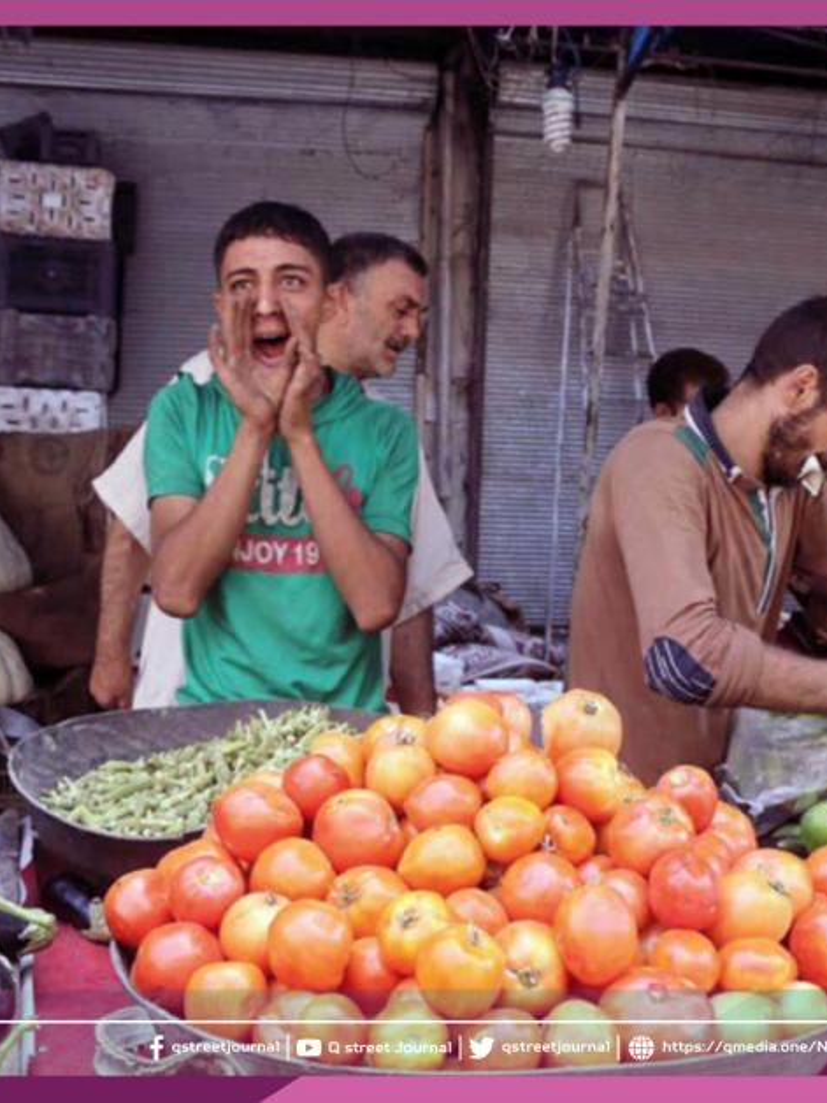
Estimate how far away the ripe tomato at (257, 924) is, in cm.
157.5
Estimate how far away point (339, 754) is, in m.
1.840
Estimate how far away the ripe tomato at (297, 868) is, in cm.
162.5
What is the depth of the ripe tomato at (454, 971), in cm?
145.8
